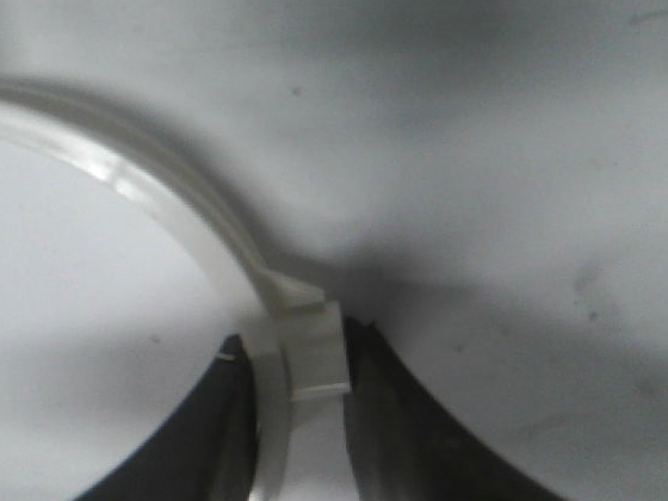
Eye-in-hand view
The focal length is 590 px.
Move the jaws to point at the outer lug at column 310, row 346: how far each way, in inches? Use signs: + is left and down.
[+0.0, -0.3]
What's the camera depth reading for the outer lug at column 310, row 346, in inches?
4.4
